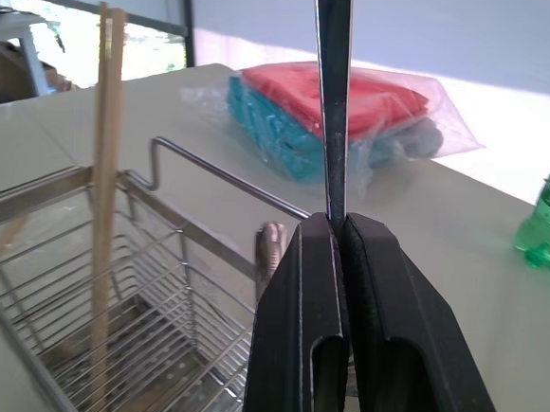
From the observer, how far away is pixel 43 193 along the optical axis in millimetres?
200

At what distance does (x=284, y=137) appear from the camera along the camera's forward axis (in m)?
0.448

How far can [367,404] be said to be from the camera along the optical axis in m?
0.065

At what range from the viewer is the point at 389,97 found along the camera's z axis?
47.7cm

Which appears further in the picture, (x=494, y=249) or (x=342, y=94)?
(x=494, y=249)

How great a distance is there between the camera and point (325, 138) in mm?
78

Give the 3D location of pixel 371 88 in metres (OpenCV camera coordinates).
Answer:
(0.132, -0.161, 0.505)

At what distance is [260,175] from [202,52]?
27.18 inches

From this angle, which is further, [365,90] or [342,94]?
[365,90]

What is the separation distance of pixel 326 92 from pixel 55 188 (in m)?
0.182

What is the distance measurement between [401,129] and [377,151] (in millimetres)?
42

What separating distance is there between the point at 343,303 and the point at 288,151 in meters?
0.395

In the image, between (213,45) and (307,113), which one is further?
(213,45)

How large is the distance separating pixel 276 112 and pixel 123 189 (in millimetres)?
271

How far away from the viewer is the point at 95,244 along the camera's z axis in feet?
0.704

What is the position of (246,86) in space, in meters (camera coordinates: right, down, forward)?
(-0.039, -0.163, 0.503)

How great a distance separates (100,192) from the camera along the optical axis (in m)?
0.210

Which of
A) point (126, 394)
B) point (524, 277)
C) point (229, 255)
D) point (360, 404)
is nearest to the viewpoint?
point (360, 404)

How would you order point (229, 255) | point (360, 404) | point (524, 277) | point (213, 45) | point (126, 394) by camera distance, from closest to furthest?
point (360, 404), point (229, 255), point (126, 394), point (524, 277), point (213, 45)

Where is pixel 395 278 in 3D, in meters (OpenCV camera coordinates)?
(0.021, 0.013, 0.066)

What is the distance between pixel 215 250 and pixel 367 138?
32.4 centimetres

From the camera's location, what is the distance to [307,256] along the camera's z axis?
0.073 meters

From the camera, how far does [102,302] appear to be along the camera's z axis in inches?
8.44
